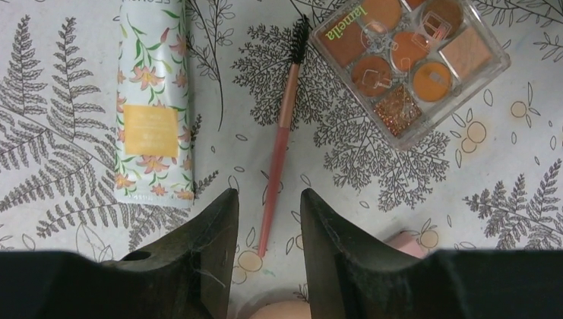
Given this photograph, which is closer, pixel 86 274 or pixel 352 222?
pixel 86 274

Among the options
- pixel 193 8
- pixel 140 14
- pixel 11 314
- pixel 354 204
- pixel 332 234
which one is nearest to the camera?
pixel 11 314

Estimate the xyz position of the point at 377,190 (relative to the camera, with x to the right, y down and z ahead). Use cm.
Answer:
(4.9, 1.6, 16.8)

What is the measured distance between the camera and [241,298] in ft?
0.561

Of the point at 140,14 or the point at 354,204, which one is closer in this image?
the point at 140,14

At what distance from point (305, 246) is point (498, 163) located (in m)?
0.118

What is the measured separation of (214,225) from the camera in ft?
0.322

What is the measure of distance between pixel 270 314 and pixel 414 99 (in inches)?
4.98

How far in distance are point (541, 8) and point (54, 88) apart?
235 millimetres

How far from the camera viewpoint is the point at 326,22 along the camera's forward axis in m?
0.144

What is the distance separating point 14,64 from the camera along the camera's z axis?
144mm

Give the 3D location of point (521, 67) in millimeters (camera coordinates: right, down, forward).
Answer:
(119, -46, 165)

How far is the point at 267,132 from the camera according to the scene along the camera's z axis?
0.159 m

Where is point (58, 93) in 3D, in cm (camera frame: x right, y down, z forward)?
(-10.4, -3.1, 14.7)

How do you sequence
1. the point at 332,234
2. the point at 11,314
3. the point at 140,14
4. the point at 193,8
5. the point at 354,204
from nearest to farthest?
1. the point at 11,314
2. the point at 332,234
3. the point at 140,14
4. the point at 193,8
5. the point at 354,204

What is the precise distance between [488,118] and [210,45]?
0.467 ft

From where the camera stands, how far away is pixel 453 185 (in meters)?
0.172

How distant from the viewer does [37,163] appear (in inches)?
5.96

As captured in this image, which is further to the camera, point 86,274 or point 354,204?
point 354,204

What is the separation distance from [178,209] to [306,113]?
0.258ft

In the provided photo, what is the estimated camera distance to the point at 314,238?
0.099 meters

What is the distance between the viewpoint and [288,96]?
0.155 metres

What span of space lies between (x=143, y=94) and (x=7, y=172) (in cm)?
8.1
